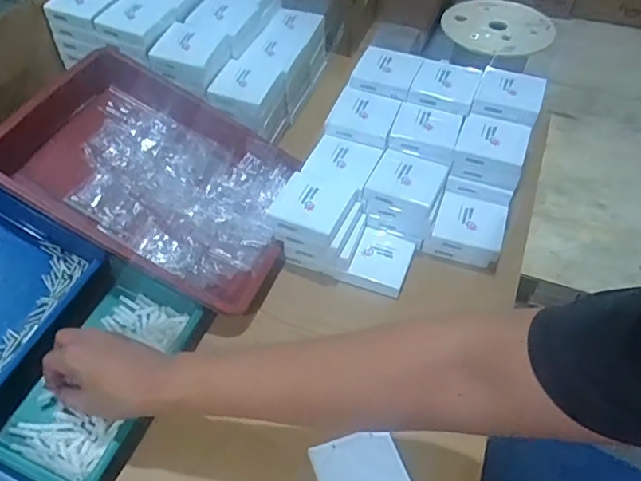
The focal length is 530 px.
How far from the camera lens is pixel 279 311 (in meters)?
0.64

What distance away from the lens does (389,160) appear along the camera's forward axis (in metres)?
0.70

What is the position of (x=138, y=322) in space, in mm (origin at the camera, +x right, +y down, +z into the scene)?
(-213, 96, 606)

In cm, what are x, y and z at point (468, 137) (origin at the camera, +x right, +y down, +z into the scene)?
(19.7, -13.7, 72.1)

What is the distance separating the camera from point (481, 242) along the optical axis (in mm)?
673

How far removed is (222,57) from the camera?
2.502 feet

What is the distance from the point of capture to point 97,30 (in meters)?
0.75

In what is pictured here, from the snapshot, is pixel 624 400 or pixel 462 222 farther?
pixel 462 222

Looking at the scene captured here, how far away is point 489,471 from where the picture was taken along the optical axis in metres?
0.56

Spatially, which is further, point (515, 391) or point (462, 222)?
point (462, 222)

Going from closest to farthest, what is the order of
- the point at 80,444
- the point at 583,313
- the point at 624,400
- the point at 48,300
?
the point at 624,400 → the point at 583,313 → the point at 80,444 → the point at 48,300

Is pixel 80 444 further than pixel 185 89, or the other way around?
pixel 185 89

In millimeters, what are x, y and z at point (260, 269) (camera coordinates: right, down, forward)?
(-78, 37, 681)

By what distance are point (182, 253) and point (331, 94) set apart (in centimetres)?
58.5

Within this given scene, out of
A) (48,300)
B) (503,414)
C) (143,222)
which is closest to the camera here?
(503,414)

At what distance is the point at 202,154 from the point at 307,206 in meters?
0.19

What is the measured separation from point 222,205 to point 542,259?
1133 mm

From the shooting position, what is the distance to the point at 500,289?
66.7 centimetres

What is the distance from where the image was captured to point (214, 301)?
1.969 feet

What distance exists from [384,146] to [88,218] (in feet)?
1.27

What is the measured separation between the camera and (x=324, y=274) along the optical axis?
0.69m

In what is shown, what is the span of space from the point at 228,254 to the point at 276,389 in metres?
0.28

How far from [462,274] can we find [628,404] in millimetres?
406
